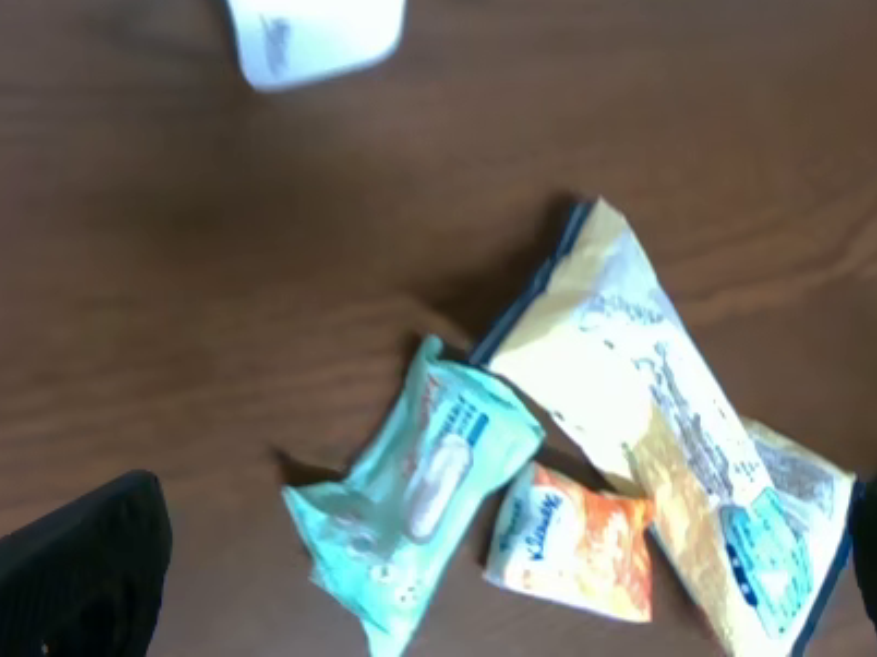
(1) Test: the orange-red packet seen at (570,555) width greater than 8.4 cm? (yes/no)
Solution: No.
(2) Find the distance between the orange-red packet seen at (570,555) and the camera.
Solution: About 29 cm.
